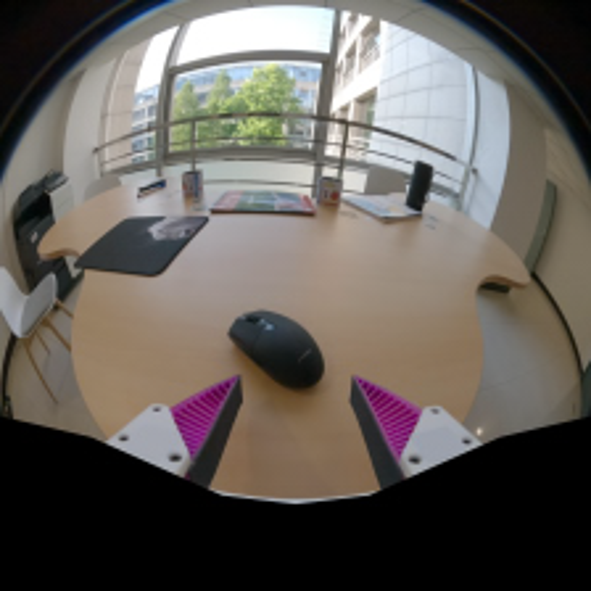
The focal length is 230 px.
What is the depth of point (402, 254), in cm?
46.4
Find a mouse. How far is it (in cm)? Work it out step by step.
Location: (280, 346)
Opposite edges: (261, 366), (299, 328)
Size in the image = √((299 - 261)² + (366 - 328)²) = 54 px
Physical size ≈ 5.1 cm
Distance from the camera = focal length × physical size / size in the image = 230 × 5.1 / 54 = 21.7 cm
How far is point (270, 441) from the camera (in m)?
0.171
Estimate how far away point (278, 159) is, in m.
1.718
